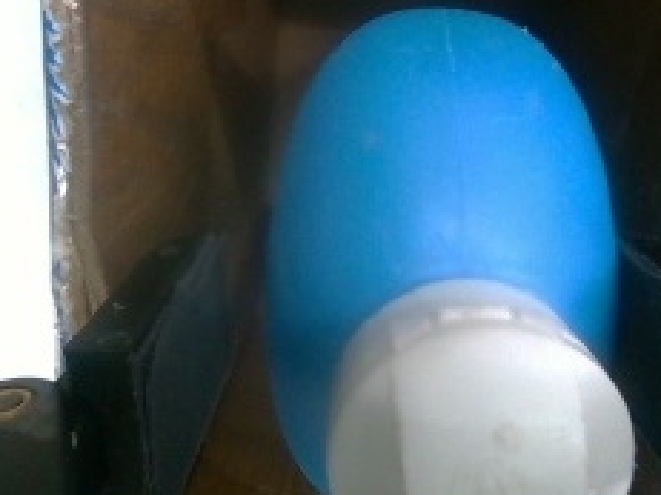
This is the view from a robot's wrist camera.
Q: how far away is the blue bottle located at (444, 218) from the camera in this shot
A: 7.0 centimeters.
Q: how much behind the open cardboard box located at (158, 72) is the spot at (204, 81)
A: 2.8 centimeters.
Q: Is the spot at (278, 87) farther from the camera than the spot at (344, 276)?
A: Yes.
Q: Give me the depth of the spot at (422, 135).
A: 7.4 centimeters.
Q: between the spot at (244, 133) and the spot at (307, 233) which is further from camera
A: The spot at (244, 133).
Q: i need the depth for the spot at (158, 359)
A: 7.1 centimeters.
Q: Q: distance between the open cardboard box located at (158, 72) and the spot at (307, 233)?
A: 5.1 centimeters.
